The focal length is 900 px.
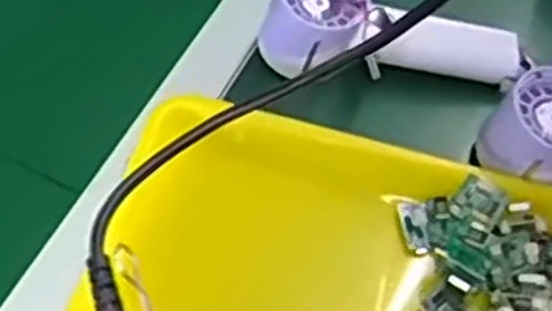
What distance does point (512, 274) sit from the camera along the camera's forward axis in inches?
20.77

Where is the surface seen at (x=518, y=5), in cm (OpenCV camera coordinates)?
(19.7, -12.2, 72.6)

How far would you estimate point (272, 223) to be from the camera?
58.4cm

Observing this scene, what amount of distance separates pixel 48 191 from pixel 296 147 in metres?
0.159

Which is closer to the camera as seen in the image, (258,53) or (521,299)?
(521,299)

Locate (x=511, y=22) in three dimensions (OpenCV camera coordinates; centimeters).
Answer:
(19.3, -11.0, 73.6)

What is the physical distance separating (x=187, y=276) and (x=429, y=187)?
168 millimetres

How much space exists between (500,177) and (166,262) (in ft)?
0.719

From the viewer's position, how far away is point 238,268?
0.602m

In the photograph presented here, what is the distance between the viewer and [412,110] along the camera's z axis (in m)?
0.650

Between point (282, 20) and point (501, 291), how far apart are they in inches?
8.60

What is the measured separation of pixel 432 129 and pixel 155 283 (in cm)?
22.7

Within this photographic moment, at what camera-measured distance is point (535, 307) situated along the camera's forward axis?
1.714 feet

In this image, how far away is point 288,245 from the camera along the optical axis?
59.6 cm

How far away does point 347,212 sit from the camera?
0.581 metres

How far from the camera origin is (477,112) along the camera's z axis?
63.9cm

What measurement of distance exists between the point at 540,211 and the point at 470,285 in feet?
0.227

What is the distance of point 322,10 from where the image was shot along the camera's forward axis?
0.595 meters

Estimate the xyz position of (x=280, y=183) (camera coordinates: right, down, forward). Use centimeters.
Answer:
(0.3, 1.7, 56.4)
